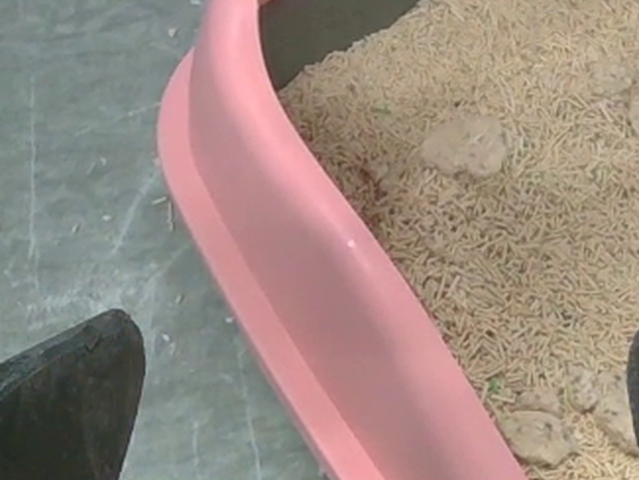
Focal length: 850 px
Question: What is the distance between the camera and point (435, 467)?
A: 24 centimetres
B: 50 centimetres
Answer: A

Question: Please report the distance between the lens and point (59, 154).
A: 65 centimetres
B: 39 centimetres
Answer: B

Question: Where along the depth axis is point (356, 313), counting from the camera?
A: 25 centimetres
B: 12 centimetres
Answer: A

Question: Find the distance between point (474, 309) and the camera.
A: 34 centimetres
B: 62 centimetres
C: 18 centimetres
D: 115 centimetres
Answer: A

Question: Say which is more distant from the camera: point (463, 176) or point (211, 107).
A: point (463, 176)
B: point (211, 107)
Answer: A

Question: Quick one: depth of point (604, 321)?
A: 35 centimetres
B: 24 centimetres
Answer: A

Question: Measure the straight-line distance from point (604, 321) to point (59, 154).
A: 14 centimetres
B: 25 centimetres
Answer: B

